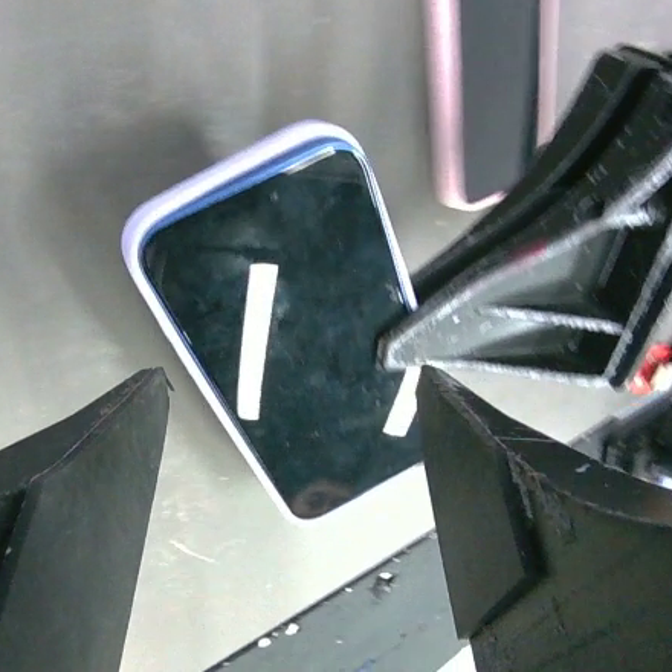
Can you estimate how wide the phone located at (266, 263) actually is, in millimeters? Number only. -> 75
For this image, determine the depth of the phone located at (266, 263). Measure in millimeters. Number only. -> 173
